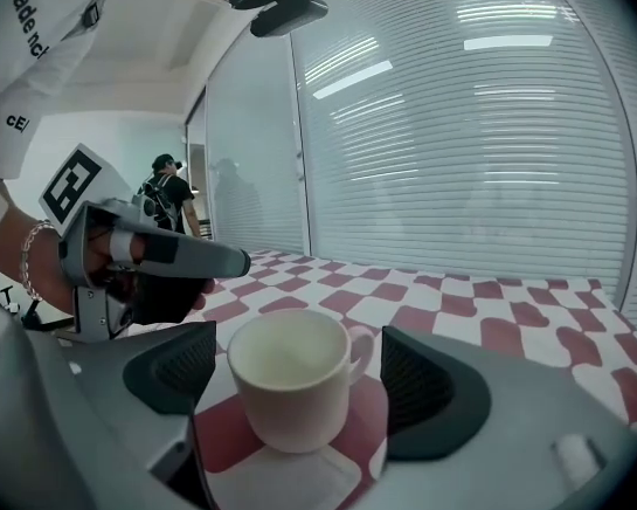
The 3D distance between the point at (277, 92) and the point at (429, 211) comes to 0.840 m.
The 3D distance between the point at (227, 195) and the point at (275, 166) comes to 0.557 m.
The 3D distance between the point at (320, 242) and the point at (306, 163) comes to 0.328 m.
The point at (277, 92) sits 0.640 m from the camera.
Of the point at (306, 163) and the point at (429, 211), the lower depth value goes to the point at (429, 211).
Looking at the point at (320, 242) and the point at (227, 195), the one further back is the point at (227, 195).
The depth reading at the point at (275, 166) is 0.756 m.
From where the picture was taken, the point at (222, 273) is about 0.107 m away.
